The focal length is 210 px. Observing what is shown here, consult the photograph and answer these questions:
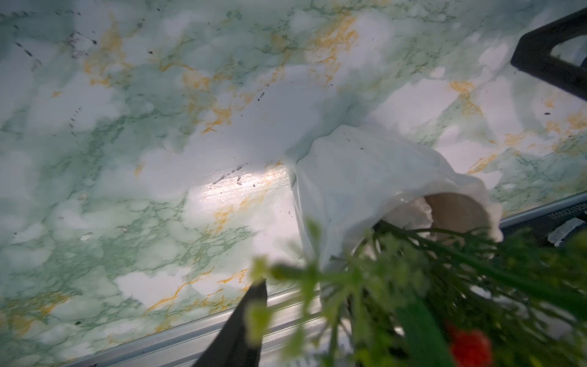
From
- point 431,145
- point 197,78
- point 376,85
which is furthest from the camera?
point 431,145

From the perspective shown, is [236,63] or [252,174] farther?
[252,174]

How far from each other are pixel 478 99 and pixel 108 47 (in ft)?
0.781

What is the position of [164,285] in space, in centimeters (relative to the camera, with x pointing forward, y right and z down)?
(16.4, -11.2, 8.4)

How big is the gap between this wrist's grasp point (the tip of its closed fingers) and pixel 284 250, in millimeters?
81

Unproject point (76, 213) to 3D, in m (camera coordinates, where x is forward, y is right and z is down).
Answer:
(0.131, -0.145, 0.025)

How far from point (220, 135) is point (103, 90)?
0.062 meters

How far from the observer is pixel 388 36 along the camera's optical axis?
127 millimetres

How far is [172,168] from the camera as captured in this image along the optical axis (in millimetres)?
132

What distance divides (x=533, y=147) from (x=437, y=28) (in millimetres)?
148

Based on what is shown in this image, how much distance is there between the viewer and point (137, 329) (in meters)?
0.176

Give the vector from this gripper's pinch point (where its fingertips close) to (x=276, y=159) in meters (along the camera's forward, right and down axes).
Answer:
(0.047, -0.019, -0.059)

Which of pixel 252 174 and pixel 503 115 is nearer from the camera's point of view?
pixel 252 174

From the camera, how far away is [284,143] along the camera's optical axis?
0.458 feet

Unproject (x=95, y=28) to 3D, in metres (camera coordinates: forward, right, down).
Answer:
(0.100, -0.102, -0.066)

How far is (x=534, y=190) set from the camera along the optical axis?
8.11 inches

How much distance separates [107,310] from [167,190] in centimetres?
11.5

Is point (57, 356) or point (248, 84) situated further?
point (57, 356)

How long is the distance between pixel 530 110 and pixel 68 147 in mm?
327

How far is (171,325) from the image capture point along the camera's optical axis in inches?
7.16

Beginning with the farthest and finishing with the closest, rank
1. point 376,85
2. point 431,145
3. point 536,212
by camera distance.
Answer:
point 536,212, point 431,145, point 376,85

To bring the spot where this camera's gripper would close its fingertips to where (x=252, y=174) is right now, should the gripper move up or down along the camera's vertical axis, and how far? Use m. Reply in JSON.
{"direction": "up", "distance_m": 0.050}

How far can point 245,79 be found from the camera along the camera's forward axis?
12.1cm

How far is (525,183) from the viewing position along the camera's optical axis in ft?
0.656

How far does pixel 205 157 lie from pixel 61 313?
165 millimetres

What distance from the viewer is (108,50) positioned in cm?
10.4

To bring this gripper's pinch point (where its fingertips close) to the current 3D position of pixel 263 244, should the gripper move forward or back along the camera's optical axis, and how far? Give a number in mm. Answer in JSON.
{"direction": "forward", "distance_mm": 72}
